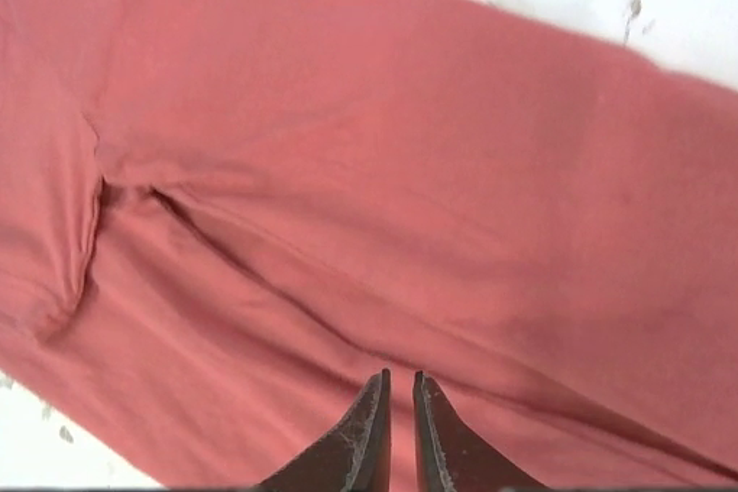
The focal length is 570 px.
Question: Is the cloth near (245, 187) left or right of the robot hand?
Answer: left

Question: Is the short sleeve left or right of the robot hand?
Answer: left

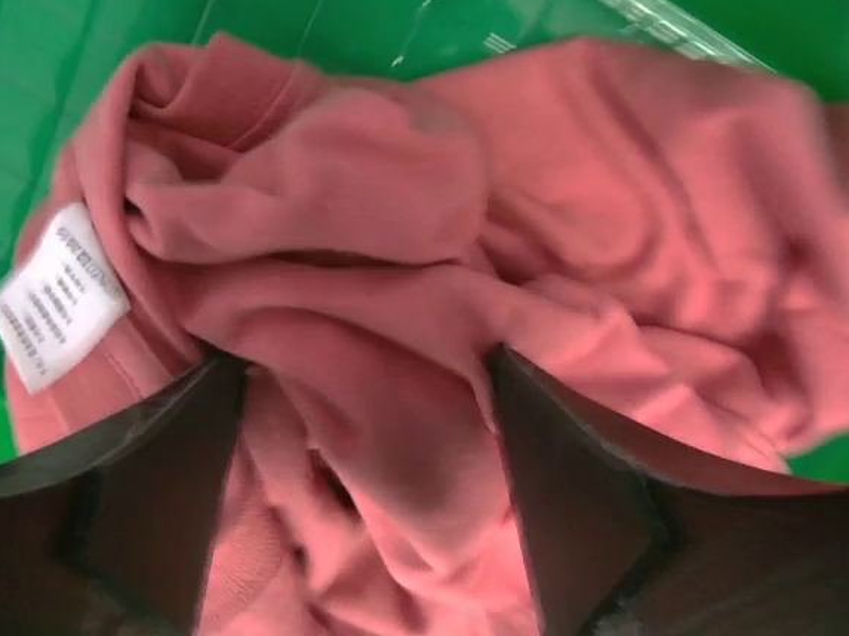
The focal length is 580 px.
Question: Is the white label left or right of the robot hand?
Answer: left

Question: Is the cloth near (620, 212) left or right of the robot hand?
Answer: right

